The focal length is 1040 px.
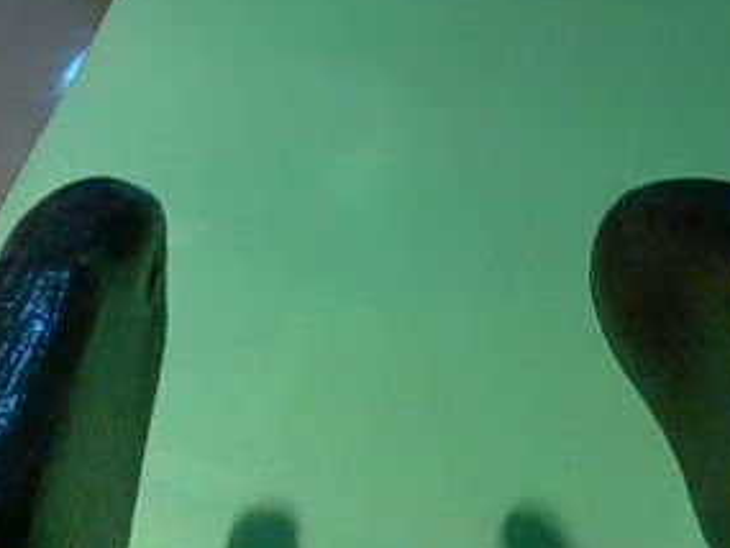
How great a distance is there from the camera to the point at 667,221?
9.3 centimetres

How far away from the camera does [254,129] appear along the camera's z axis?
273 millimetres

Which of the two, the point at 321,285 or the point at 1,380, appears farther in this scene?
the point at 321,285

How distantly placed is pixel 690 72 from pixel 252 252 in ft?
0.491

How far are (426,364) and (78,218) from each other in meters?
0.157

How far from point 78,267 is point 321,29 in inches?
9.26

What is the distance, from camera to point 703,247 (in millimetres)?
88

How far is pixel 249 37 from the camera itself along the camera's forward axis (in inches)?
11.63

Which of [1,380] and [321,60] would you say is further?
[321,60]

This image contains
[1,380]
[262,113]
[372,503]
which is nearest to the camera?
[1,380]

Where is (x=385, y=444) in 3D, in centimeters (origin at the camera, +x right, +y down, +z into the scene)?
(0.4, 3.5, 22.2)

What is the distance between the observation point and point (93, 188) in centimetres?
9.3

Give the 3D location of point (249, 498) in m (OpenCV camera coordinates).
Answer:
(-0.023, 0.045, 0.212)

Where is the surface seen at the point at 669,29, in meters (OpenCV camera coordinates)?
(0.095, -0.077, 0.322)

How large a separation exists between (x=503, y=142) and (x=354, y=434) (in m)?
0.099

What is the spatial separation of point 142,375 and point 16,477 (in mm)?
30

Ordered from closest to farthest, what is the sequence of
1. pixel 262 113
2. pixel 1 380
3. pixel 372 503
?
pixel 1 380 < pixel 372 503 < pixel 262 113

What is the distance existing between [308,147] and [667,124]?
0.339ft

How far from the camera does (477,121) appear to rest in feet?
0.935

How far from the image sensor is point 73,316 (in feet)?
0.235

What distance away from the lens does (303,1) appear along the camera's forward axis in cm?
30.8

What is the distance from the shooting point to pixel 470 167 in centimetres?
27.4

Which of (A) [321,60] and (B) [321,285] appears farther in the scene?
(A) [321,60]
